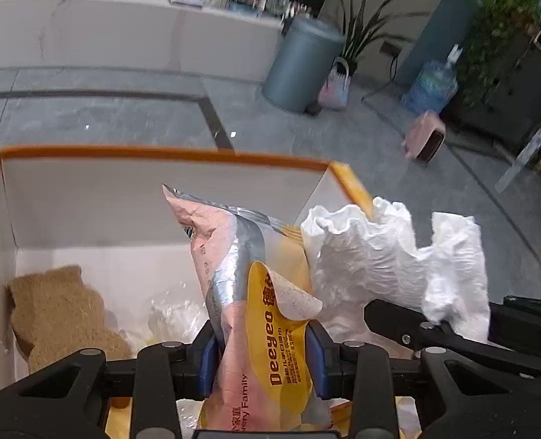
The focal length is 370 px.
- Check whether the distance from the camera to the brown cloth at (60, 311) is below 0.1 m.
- nope
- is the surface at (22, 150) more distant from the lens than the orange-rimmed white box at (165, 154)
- nope
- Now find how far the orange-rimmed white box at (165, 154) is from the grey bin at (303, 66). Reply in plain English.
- My estimate is 1.399 m.
